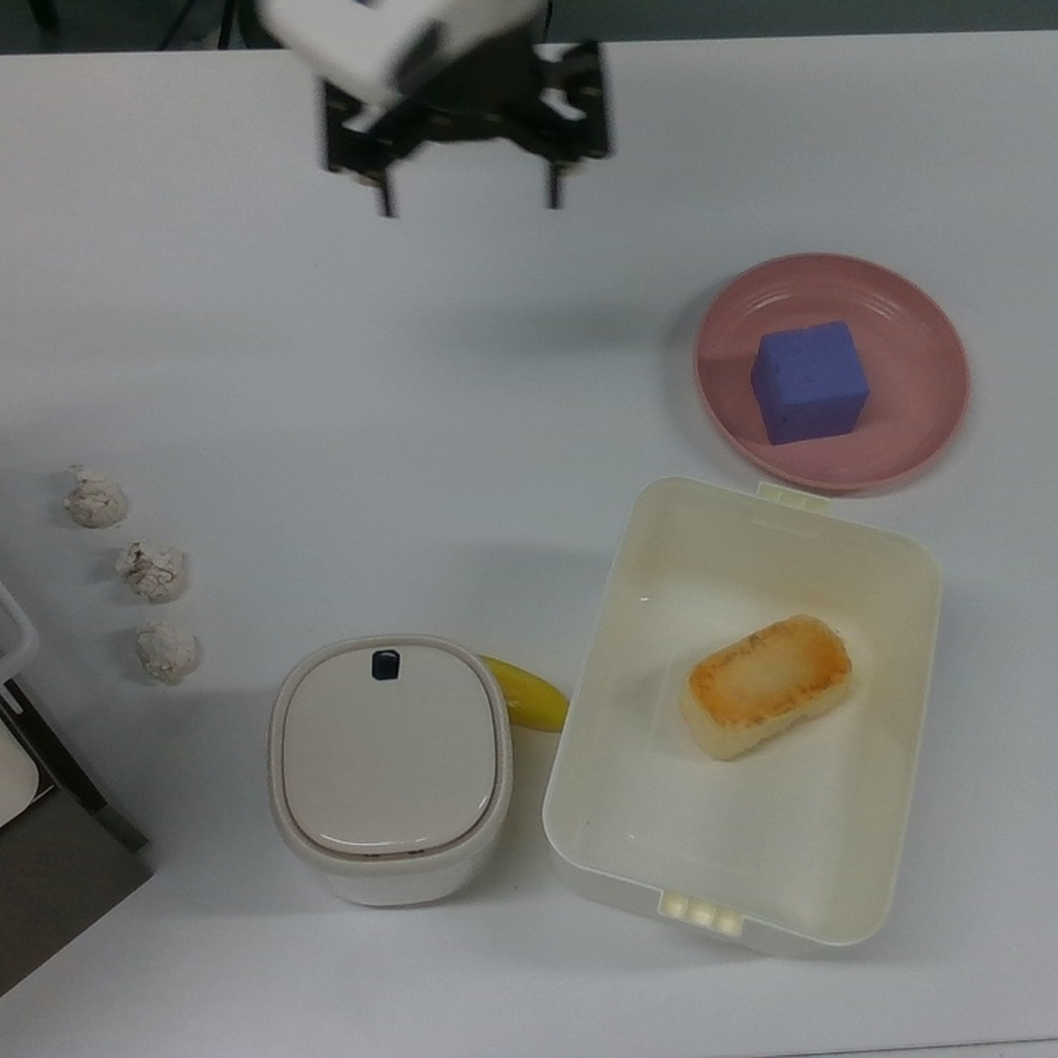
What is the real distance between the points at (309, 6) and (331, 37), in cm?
1.8
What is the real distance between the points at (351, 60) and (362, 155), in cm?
16.0
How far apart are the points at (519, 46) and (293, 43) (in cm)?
11.2
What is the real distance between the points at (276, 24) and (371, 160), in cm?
14.6
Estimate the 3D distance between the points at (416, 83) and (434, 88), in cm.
0.9
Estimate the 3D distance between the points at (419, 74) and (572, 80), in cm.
8.7
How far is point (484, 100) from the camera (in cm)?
61.2
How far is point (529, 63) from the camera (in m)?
0.621
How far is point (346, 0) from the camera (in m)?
0.533
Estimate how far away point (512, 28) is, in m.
0.582
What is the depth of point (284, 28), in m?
0.540
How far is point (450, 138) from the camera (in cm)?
67.4
